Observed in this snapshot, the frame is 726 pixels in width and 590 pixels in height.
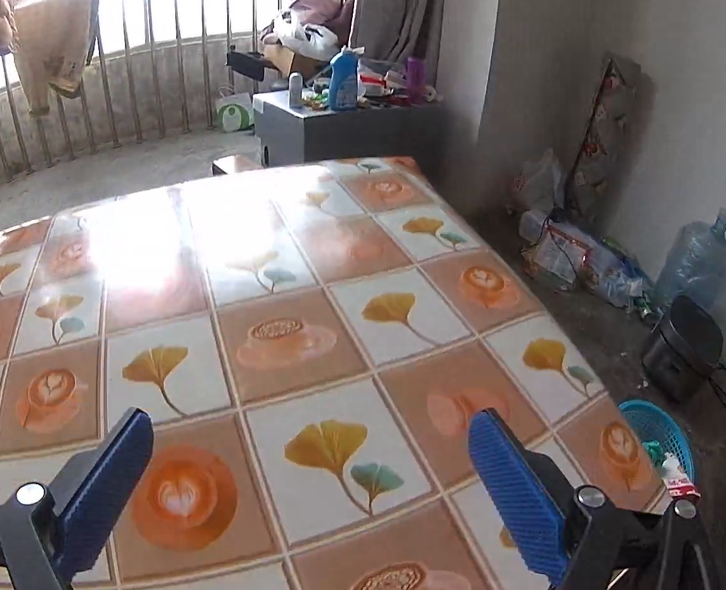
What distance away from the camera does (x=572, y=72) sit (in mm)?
1229

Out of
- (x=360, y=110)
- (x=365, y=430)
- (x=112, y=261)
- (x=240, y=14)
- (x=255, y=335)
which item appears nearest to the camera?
(x=365, y=430)

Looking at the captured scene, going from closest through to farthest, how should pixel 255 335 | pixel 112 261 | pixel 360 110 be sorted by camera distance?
pixel 255 335, pixel 112 261, pixel 360 110

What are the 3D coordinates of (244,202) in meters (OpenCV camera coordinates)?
(-0.137, -0.110, 0.437)

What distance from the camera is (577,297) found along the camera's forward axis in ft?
3.764

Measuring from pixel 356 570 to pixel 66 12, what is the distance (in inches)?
94.63

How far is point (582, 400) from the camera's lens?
0.867 ft

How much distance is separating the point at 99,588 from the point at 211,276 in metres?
0.270

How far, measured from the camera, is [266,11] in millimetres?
1783

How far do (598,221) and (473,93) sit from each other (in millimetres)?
785

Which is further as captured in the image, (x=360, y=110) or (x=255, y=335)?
(x=360, y=110)

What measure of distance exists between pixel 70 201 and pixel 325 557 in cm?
184.2

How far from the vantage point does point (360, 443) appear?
0.758 feet

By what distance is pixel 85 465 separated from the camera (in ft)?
0.215

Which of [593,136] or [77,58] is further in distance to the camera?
[77,58]

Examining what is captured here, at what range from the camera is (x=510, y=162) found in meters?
1.370

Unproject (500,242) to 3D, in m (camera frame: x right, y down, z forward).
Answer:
(0.491, -0.185, 1.322)

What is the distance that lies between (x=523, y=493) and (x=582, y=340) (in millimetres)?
1101

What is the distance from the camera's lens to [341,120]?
1.034 metres

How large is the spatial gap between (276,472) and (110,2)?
2.396m

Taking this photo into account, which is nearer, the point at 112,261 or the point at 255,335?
the point at 255,335

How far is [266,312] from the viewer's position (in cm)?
30.5

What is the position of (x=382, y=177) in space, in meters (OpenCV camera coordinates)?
(0.029, -0.157, 0.510)
